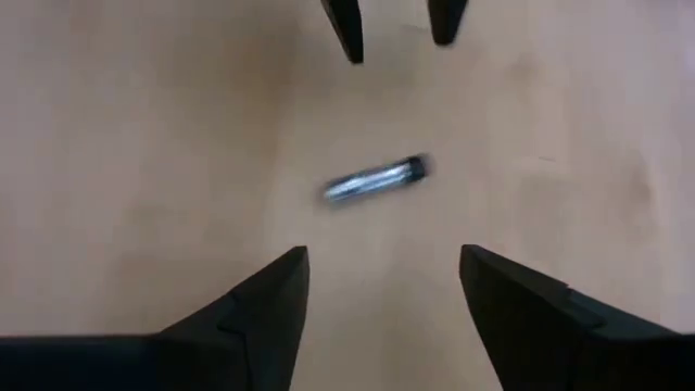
my fingertips and the small dark cylindrical battery near (x=402, y=173), less than 1 inch apart?
No.
